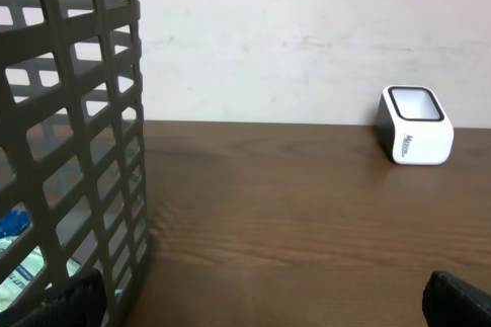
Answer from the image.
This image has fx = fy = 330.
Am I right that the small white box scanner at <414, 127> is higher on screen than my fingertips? yes
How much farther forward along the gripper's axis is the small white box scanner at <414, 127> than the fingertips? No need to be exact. about 38cm
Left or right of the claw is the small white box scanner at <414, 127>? right
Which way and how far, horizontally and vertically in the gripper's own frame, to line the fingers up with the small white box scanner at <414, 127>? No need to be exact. right 22cm, down 8cm
